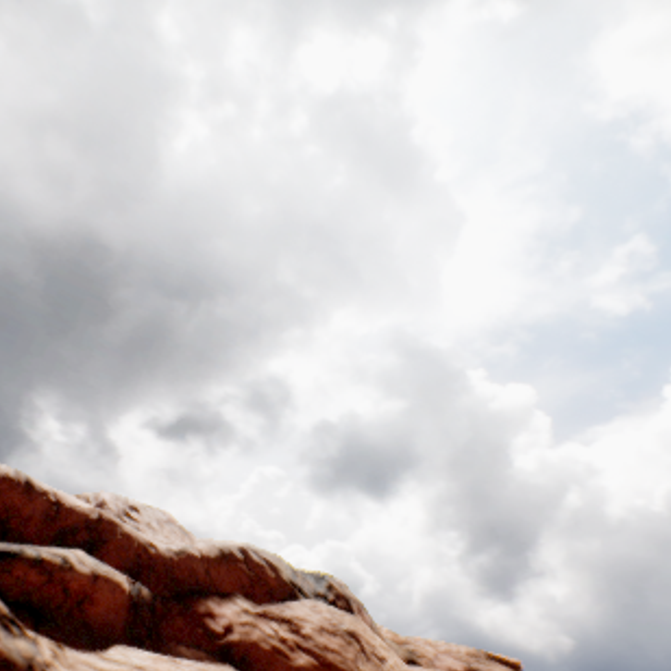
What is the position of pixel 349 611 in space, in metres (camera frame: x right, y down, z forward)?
(0.67, 14.72, 35.24)

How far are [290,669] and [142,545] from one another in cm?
843

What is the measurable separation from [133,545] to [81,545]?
235 cm

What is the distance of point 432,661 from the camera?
37568 mm

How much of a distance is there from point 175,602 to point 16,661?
10.2m

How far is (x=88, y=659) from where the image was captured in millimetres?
21534

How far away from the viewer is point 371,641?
32562 millimetres

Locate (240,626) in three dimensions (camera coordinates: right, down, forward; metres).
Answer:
(-4.15, 12.78, 28.63)

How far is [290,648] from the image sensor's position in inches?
1130

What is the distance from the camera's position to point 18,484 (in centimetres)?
2751

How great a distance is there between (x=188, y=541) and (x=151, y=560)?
40.9ft

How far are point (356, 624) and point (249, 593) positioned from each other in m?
5.59

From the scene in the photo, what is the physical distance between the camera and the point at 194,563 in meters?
31.0

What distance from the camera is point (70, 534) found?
27873 millimetres

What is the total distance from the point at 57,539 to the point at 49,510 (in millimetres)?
1254

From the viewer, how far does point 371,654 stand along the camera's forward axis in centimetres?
3114

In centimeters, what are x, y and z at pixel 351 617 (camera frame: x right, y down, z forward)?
(75, 1433, 3350)

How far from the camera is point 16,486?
89.7 ft
